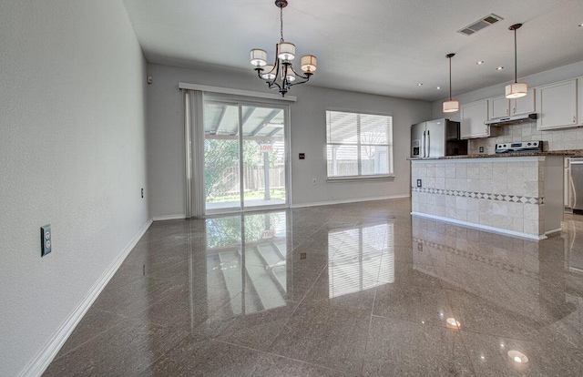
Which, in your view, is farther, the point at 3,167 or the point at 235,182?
the point at 235,182

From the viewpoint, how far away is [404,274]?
226 cm

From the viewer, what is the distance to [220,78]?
17.7ft

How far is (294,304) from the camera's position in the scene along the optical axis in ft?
5.91

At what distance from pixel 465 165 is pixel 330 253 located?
108 inches

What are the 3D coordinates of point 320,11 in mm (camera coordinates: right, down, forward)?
(358, -2211, 3320)

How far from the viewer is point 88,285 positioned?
74.3 inches

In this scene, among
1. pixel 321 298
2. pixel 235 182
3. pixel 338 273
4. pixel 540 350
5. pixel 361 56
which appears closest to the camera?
pixel 540 350

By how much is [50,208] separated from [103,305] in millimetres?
833

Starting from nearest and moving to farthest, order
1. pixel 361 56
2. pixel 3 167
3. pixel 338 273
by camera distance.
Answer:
1. pixel 3 167
2. pixel 338 273
3. pixel 361 56

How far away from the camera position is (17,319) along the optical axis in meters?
1.12

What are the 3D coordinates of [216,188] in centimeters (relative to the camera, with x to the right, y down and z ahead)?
(-154, 1, 546)

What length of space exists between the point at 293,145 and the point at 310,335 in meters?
5.08

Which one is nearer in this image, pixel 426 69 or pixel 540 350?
pixel 540 350

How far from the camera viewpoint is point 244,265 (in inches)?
102

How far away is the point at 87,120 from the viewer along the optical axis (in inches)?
77.7

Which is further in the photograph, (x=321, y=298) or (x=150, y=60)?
(x=150, y=60)

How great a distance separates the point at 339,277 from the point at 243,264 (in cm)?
95

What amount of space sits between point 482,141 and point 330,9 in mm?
5696

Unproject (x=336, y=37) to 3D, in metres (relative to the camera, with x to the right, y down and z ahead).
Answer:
(0.68, -2.28, 4.02)

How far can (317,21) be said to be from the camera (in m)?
3.56

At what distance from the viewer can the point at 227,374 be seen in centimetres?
119

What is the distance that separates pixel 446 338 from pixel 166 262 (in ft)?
8.01
